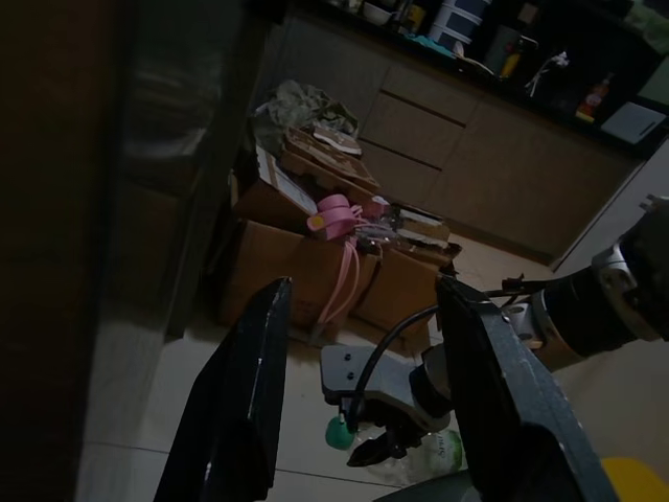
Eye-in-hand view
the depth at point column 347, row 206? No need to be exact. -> 115 cm.
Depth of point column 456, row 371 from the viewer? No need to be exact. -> 9 cm.
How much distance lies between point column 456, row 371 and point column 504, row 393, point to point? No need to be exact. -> 2 cm.
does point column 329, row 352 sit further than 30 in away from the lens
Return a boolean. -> False
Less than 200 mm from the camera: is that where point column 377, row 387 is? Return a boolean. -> False
